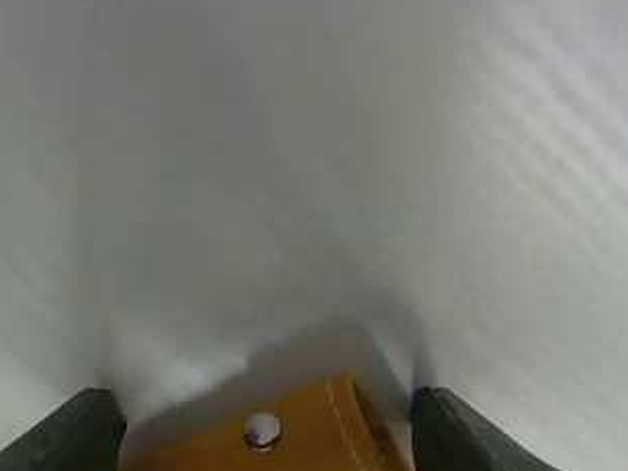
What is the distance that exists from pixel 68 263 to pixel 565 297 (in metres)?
0.080

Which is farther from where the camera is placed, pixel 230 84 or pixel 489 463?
pixel 230 84

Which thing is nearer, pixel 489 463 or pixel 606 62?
pixel 489 463

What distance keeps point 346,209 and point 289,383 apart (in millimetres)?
32

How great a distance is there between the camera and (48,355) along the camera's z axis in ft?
0.481

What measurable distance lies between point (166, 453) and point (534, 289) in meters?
0.067

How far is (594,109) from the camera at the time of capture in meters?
0.133

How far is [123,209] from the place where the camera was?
0.451 ft

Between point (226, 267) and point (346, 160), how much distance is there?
0.026 metres

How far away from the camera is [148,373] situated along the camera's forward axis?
14.8 centimetres

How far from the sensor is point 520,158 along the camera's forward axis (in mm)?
136

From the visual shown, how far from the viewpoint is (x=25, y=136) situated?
0.434 feet

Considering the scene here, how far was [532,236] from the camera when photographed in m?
0.141

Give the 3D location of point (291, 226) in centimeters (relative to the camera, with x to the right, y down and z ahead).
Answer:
(-0.4, -0.1, 13.9)

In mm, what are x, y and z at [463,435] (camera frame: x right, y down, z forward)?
(20, 26, 116)

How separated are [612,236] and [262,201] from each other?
0.055m

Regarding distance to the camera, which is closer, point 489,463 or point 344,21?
point 489,463

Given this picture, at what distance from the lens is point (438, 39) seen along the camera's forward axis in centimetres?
12.9

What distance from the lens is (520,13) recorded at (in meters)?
0.128

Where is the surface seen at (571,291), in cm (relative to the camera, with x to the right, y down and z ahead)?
(4.1, 0.9, 14.4)
